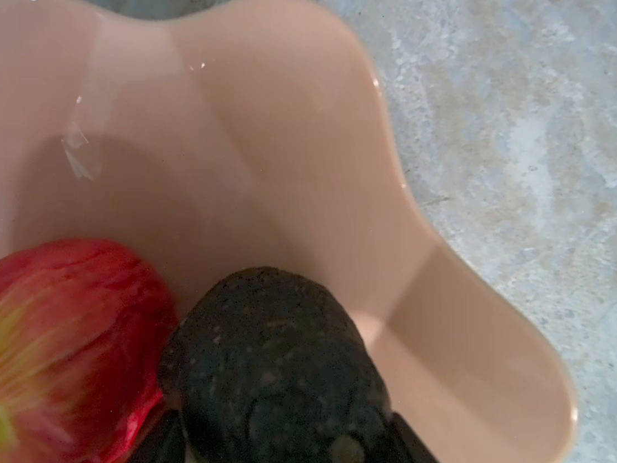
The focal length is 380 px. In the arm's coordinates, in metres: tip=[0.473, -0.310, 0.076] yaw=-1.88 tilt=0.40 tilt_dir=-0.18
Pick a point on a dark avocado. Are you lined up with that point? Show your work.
Dark avocado: at (274, 379)
Where the gripper would land: (276, 431)
Error right in the picture ≈ 0.001 m
Error up in the picture ≈ 0.021 m
Picture right, in the arm's axes = (cos(yaw), sin(yaw)) = (cos(-1.88), sin(-1.88)) = (-0.304, -0.953)
Picture up, in the arm's axes = (-sin(yaw), cos(yaw)) = (0.953, -0.304)
Move = error right × picture right + error up × picture up = 0.001 × (-0.304, -0.953) + 0.021 × (0.953, -0.304) = (0.020, -0.007) m
Goal = tip + move = (0.473, -0.310) + (0.020, -0.007) = (0.493, -0.317) m
Length of the move = √(0.020² + (-0.007)²) = 0.021 m
Lined up (within 0.02 m)? 0.021 ≥ 0.02, so no
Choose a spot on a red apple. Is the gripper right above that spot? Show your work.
Red apple: at (30, 362)
Where the gripper would land: (276, 431)
Error right in the picture ≈ -0.055 m
Error up in the picture ≈ 0.020 m
Picture right, in the arm's axes = (cos(yaw), sin(yaw)) = (cos(-1.88), sin(-1.88)) = (-0.304, -0.953)
Picture up, in the arm's axes = (-sin(yaw), cos(yaw)) = (0.953, -0.304)
Move = error right × picture right + error up × picture up = -0.055 × (-0.304, -0.953) + 0.020 × (0.953, -0.304) = (0.036, 0.046) m
Goal = tip + move = (0.473, -0.310) + (0.036, 0.046) = (0.509, -0.264) m
Length of the move = √(0.036² + 0.046²) = 0.058 m
Lined up (within 0.02 m)? 0.058 ≥ 0.02, so no
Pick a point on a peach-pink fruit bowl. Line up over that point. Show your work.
Peach-pink fruit bowl: at (274, 103)
Where the gripper would land: (276, 431)
Error right in the picture ≈ -0.001 m
Error up in the picture ≈ 0.077 m
Picture right, in the arm's axes = (cos(yaw), sin(yaw)) = (cos(-1.88), sin(-1.88)) = (-0.304, -0.953)
Picture up, in the arm's axes = (-sin(yaw), cos(yaw)) = (0.953, -0.304)
Move = error right × picture right + error up × picture up = -0.001 × (-0.304, -0.953) + 0.077 × (0.953, -0.304) = (0.074, -0.022) m
Goal = tip + move = (0.473, -0.310) + (0.074, -0.022) = (0.547, -0.332) m
Length of the move = √(0.074² + (-0.022)²) = 0.077 m
Lined up to begin with (within 0.02 m)? 0.077 ≥ 0.02, so no
